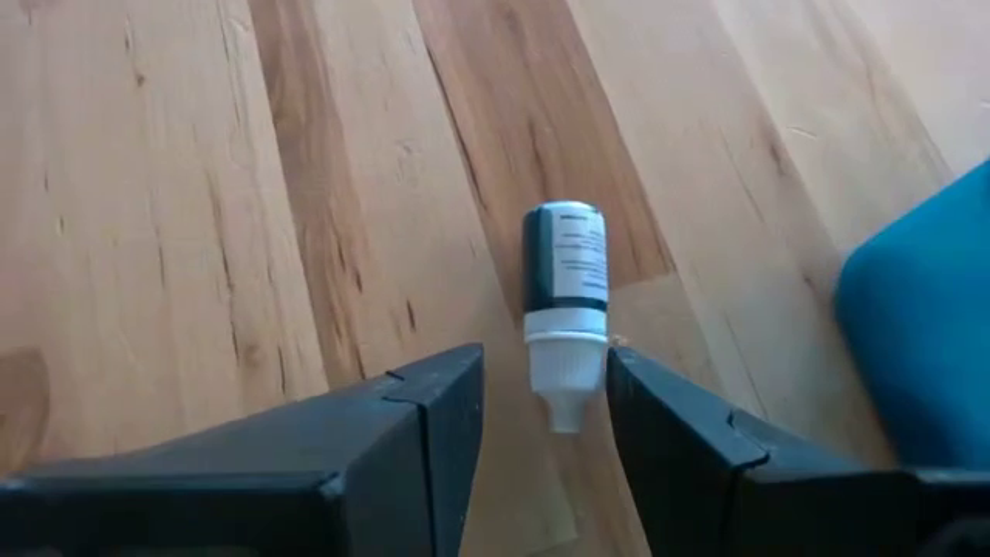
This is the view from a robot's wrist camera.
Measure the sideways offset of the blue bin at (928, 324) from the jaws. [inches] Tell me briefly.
The TCP must translate sideways to align with the blue bin at (928, 324), by 2.9in right.
